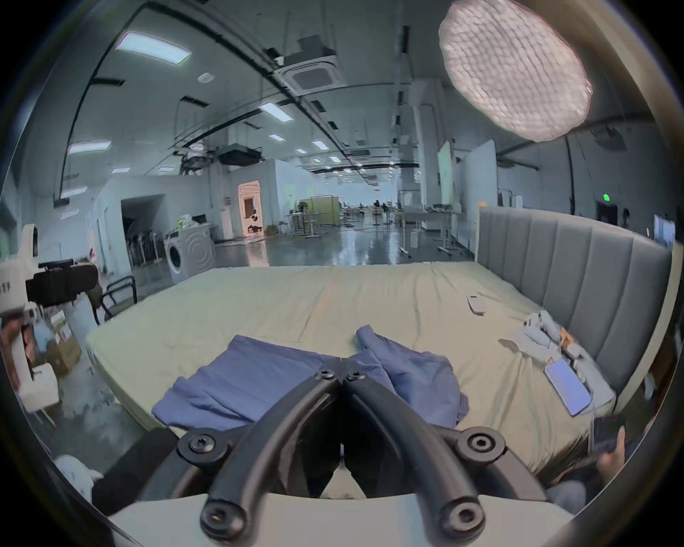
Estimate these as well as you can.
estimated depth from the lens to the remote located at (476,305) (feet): 2.1
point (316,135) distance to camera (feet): 21.2
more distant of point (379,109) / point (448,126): point (379,109)
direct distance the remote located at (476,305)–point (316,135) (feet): 26.4
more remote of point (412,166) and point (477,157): point (412,166)
